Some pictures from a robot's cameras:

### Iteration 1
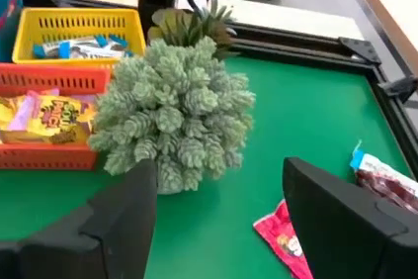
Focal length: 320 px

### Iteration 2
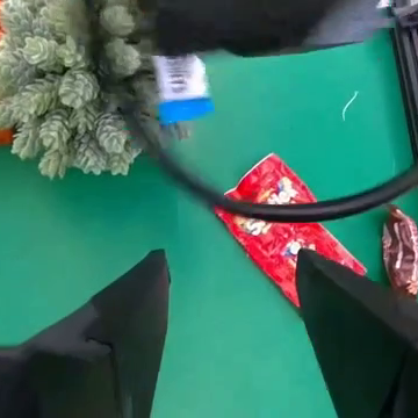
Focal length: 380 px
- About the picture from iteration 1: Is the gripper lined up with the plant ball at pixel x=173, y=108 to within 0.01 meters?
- No
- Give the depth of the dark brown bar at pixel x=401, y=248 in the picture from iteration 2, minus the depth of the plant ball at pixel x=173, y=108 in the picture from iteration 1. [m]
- 0.082 meters
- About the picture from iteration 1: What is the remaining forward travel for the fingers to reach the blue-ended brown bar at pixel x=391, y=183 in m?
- Approximately 0.216 meters
